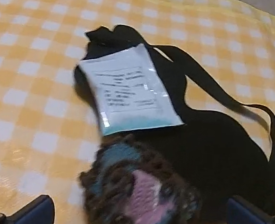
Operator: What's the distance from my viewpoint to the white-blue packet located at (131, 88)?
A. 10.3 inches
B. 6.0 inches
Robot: A
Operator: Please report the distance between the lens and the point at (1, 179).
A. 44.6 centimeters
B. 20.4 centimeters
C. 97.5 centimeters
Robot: B
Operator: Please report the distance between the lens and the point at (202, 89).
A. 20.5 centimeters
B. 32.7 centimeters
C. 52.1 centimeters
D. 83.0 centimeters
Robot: B
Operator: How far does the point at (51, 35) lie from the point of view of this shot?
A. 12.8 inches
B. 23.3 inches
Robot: A
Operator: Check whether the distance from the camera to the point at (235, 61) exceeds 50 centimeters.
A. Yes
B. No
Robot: B
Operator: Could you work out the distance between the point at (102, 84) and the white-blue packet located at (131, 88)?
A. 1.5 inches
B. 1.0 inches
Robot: B
